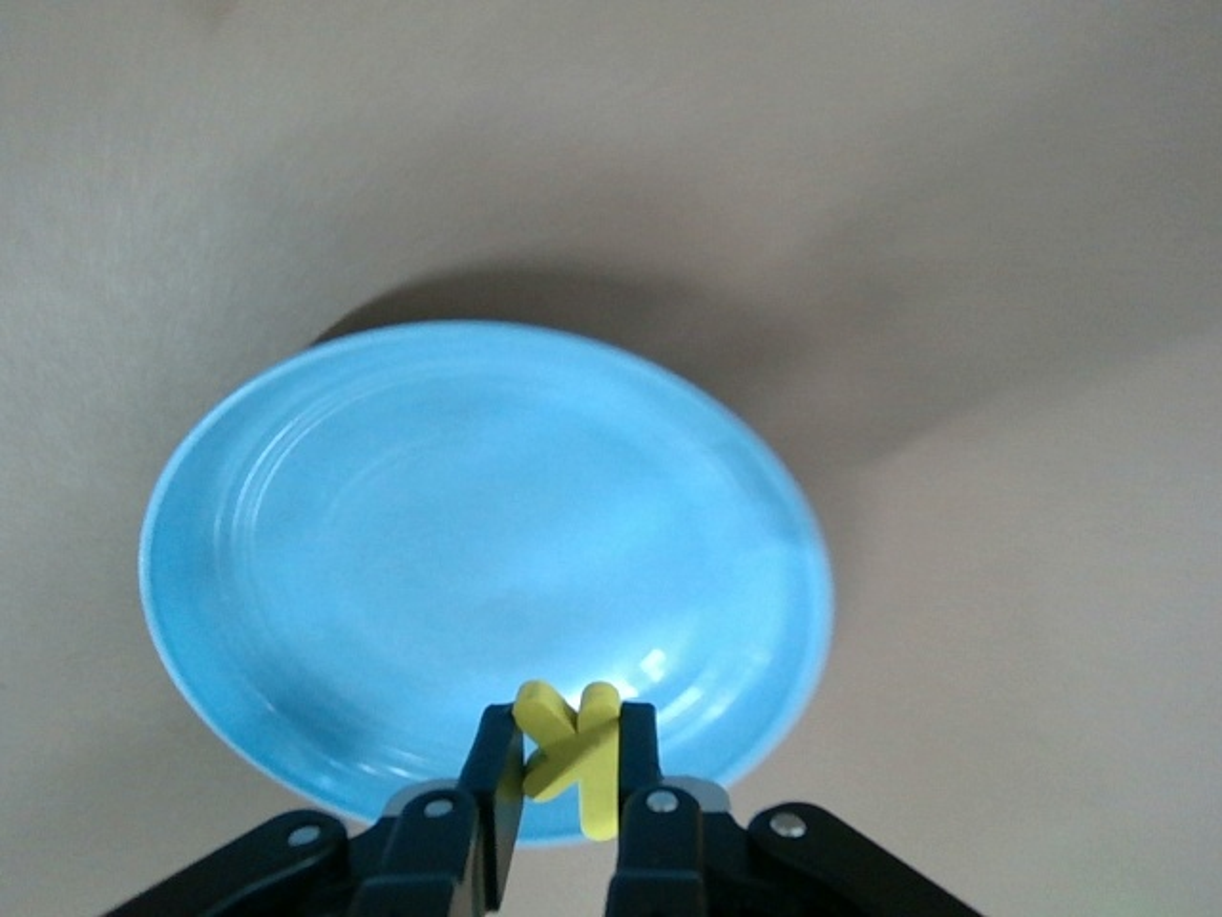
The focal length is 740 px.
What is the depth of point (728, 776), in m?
0.25
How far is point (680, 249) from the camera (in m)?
0.19
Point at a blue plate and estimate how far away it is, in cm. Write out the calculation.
Location: (426, 516)
Endpoints: (144, 597), (815, 528)
Span in the image = √((815 - 144)² + (597 - 528)²) = 675 px
Actual span ≈ 18.9 cm
Depth = focal length × actual span / span in the image = 740 × 18.9 / 675 = 20.7 cm
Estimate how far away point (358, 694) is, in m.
0.25
